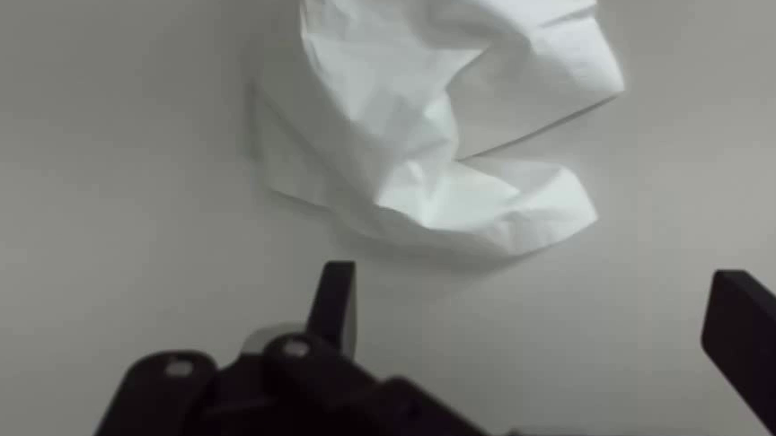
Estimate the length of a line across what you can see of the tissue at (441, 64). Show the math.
Real size ≈ 17.4 cm
Opposite edges: (269, 41), (624, 89)
Size in pixels = √((624 - 269)² + (89 - 41)²) = 358 px
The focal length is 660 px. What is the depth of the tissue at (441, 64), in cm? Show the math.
Depth = focal length · real size / size in pixels = 660 · 17.4 / 358 = 32.1 cm
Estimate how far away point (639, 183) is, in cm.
33.0
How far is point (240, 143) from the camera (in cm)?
35.8
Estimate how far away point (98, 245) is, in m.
0.407
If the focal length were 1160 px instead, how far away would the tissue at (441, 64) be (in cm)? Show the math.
Depth = focal length · real size / size in pixels = 1160 · 17.4 / 358 = 56.4 cm
